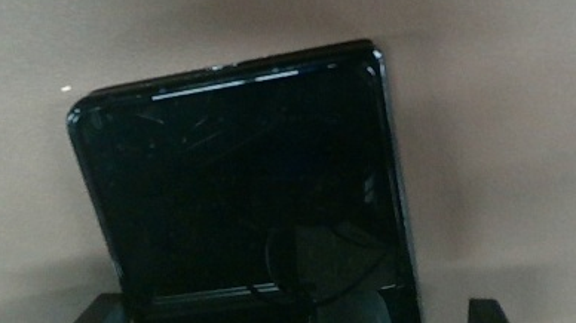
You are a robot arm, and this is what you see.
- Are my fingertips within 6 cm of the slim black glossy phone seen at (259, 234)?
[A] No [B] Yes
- B
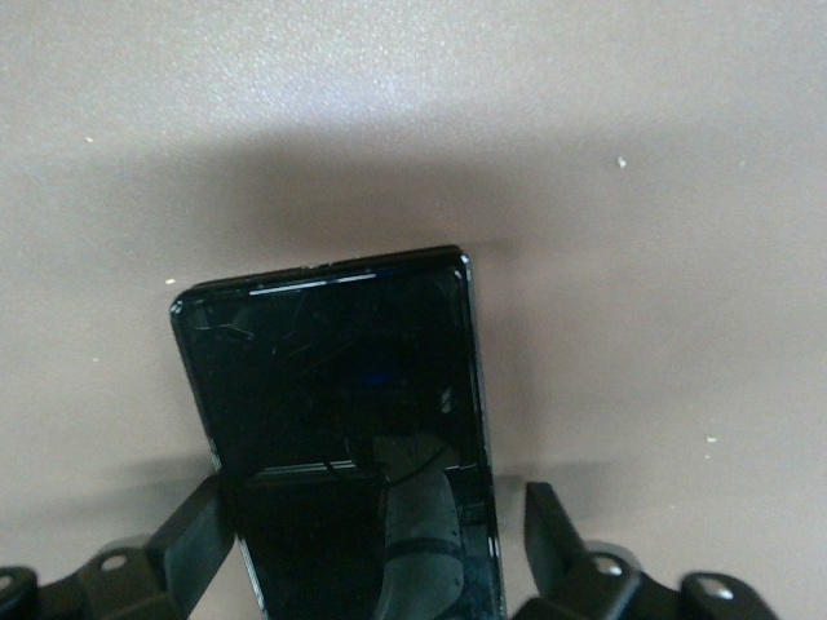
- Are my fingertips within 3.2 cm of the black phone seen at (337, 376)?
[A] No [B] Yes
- A
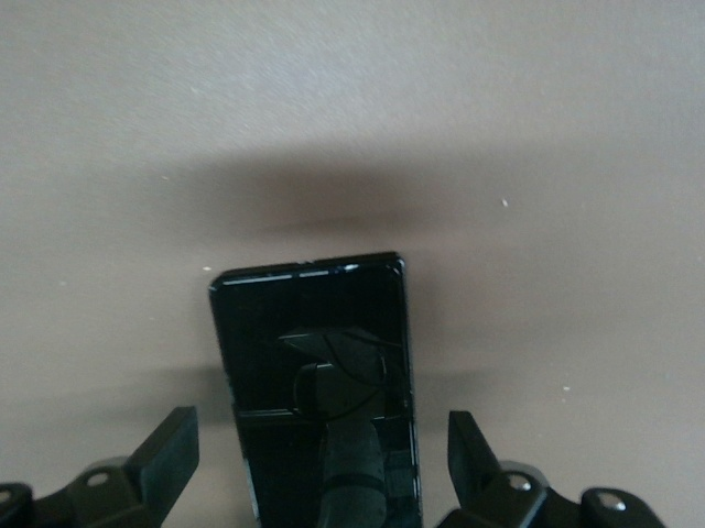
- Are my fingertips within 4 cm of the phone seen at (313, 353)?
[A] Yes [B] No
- A
